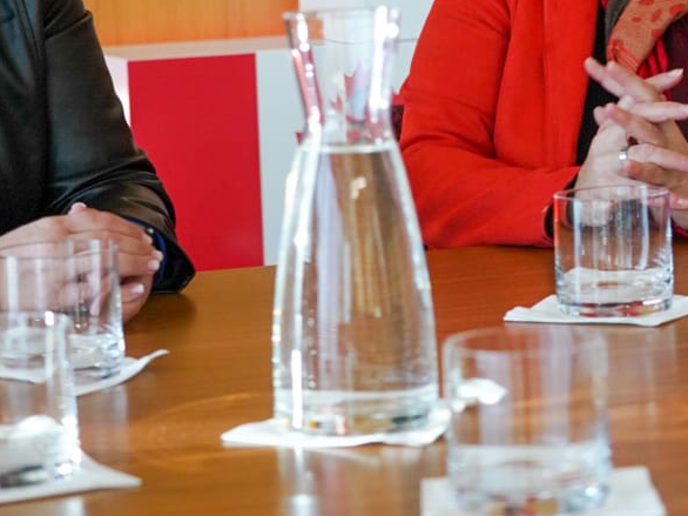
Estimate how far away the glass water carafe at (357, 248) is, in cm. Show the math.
Opposite edges: (357, 10), (354, 435)
Physical span ≈ 29.3 cm
Apparent span = √((357 − 354)² + (435 − 10)²) = 425 px
Focal length ≈ 2000 px
Depth = focal length × physical span ÷ apparent span = 2000 × 29.3 ÷ 425 = 137.9 cm
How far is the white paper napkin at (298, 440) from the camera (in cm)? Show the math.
Opposite edges: (220, 438), (446, 426)
Physical span ≈ 16.0 cm
Apparent span = √((446 − 220)² + (438 − 426)²) = 226 px
Depth = focal length × physical span ÷ apparent span = 2000 × 16.0 ÷ 226 = 141.6 cm
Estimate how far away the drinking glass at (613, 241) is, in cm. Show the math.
Opposite edges: (613, 184), (613, 316)
Physical span ≈ 12.0 cm
Apparent span = 316 − 184 = 132 px
Depth = focal length × physical span ÷ apparent span = 2000 × 12.0 ÷ 132 = 181.8 cm
